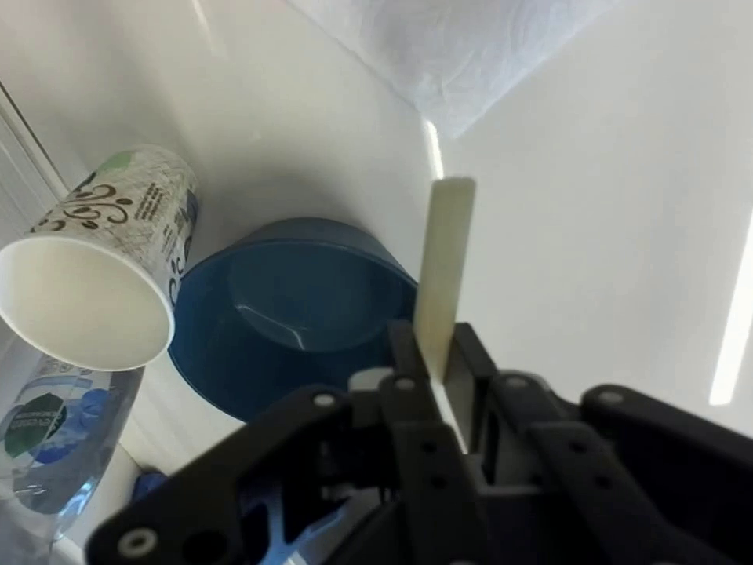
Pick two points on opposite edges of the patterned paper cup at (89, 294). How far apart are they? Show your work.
True size ≈ 11.9 cm
Endpoints: (32, 344), (197, 203)
Size in the image = √((197 − 32)² + (344 − 203)²) = 217 px
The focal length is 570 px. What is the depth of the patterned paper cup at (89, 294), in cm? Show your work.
Distance from the camera = focal length × true size / size in the image = 570 × 11.9 / 217 = 31.3 cm
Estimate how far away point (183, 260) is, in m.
0.319
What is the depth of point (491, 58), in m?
0.296
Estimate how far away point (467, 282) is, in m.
0.395
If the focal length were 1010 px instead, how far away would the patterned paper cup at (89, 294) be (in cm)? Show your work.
Distance from the camera = focal length × true size / size in the image = 1010 × 11.9 / 217 = 55.4 cm
